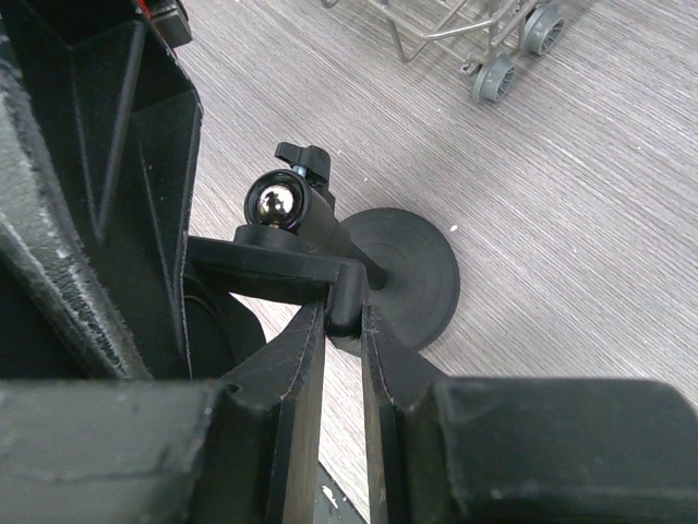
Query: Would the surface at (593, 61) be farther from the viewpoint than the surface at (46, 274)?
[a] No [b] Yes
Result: [b] Yes
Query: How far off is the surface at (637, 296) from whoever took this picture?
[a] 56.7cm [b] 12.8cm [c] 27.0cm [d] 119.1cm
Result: [c] 27.0cm
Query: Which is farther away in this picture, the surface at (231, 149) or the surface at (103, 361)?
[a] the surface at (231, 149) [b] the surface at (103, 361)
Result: [a] the surface at (231, 149)
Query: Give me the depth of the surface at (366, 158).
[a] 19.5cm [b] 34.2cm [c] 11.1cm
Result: [b] 34.2cm
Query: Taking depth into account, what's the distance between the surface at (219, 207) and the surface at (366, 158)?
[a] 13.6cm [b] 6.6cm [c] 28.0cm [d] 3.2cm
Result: [a] 13.6cm
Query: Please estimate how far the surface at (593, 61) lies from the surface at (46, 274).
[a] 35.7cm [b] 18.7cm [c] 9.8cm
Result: [a] 35.7cm
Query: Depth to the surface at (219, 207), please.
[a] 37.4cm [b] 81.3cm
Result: [a] 37.4cm
